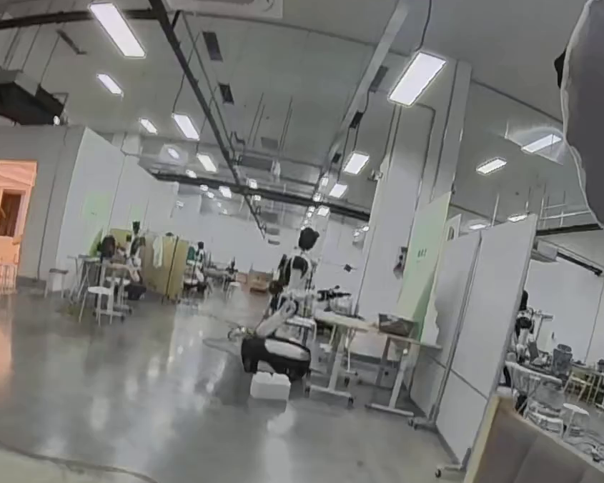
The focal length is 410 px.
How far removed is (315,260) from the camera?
4088mm

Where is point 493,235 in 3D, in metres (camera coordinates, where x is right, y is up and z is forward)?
(1.448, 0.111, 2.921)

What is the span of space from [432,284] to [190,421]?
238.3 cm

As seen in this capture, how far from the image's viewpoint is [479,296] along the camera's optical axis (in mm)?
2889

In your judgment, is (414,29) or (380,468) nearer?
(380,468)

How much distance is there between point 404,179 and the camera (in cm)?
594.5

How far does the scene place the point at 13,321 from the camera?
3899 millimetres

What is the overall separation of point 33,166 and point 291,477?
22.740 ft

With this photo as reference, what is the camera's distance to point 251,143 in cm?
794.0

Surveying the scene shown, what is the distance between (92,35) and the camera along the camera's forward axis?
18.401 feet

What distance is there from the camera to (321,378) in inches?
160.14

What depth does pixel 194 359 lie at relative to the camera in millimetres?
3939

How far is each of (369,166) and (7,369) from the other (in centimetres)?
615.6

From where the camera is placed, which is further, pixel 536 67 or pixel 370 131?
pixel 370 131

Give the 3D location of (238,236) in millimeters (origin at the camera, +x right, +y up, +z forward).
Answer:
(-1116, 116, 7211)

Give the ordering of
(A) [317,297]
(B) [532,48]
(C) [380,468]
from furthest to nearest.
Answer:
(B) [532,48] > (A) [317,297] > (C) [380,468]

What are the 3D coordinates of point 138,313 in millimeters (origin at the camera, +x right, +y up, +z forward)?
(-2510, -993, 5856)

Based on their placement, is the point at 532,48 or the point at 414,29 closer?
the point at 532,48

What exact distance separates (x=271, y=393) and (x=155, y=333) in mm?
2260

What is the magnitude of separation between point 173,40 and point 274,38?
2.133 metres

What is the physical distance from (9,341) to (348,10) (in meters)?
5.507

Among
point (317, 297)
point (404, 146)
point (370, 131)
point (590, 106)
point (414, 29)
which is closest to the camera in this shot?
point (590, 106)

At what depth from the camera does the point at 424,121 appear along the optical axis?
601.8 cm
